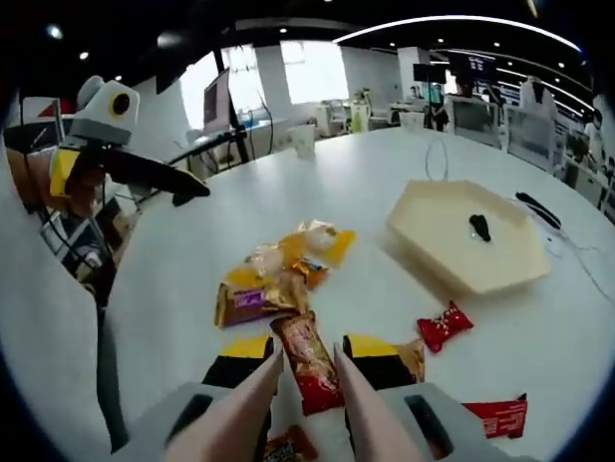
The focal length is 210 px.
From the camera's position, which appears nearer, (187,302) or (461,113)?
(187,302)

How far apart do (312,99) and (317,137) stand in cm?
101.7

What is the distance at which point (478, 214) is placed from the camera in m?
0.22

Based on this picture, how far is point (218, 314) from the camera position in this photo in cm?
16.2

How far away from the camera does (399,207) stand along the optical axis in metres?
0.23

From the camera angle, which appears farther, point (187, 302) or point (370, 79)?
point (370, 79)

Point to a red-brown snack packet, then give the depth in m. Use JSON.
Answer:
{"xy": [309, 368], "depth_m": 0.113}

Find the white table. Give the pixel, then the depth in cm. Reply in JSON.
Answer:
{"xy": [185, 250], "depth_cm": 26.8}

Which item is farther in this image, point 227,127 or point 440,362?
point 227,127

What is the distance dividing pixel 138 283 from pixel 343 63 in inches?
228.76

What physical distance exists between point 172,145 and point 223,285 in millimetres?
4265

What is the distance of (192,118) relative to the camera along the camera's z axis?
317.5cm

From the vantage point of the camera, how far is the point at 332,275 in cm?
19.3

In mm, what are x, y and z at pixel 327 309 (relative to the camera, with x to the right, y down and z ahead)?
(16, 64, 164)

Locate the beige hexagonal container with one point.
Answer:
(504, 260)

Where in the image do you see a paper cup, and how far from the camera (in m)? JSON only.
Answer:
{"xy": [303, 139], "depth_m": 0.519}

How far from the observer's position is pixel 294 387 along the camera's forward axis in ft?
0.37

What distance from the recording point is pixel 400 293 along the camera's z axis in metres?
0.16

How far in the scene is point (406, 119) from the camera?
71.6 cm

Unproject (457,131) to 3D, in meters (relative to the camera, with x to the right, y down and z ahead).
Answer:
(1.256, -0.857, 1.303)

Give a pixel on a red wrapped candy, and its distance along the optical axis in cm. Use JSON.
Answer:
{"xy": [445, 325], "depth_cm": 11.8}

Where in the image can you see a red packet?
[497, 415]

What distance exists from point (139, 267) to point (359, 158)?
507 mm
